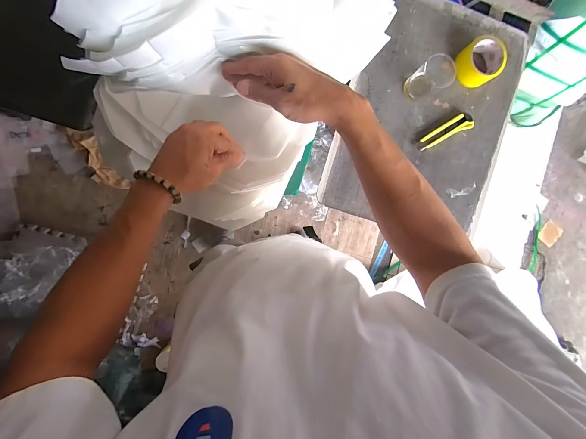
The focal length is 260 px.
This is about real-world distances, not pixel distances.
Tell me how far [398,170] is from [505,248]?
165.7cm

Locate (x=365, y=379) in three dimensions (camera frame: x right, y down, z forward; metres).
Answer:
(0.054, 0.120, 0.194)

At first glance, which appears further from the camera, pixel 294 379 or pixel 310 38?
pixel 310 38

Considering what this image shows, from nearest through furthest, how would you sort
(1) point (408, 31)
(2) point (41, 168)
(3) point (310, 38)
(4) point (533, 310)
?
(3) point (310, 38), (1) point (408, 31), (2) point (41, 168), (4) point (533, 310)

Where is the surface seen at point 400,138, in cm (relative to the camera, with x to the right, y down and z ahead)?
(24.8, -18.6, 59.6)

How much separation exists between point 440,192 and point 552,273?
5.827 feet

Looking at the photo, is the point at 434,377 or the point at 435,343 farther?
the point at 435,343

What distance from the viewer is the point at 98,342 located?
12.05 inches

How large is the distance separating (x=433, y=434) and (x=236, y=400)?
0.131 m

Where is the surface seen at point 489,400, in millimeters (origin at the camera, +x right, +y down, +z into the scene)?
(140, 129, 185)

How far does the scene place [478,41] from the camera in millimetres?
581

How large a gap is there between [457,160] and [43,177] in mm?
1654

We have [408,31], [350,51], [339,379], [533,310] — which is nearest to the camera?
[339,379]

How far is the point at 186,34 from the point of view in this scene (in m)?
0.283

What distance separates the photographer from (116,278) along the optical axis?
31.3cm

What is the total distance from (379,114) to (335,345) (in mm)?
534

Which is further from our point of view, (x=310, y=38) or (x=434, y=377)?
(x=310, y=38)

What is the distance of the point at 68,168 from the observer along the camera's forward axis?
1195 mm

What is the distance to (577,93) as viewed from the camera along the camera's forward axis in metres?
1.204

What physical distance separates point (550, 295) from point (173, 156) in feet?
7.881

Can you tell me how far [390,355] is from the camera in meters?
0.215

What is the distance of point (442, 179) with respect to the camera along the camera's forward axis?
0.606 metres

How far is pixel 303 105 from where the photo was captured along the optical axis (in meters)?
0.293
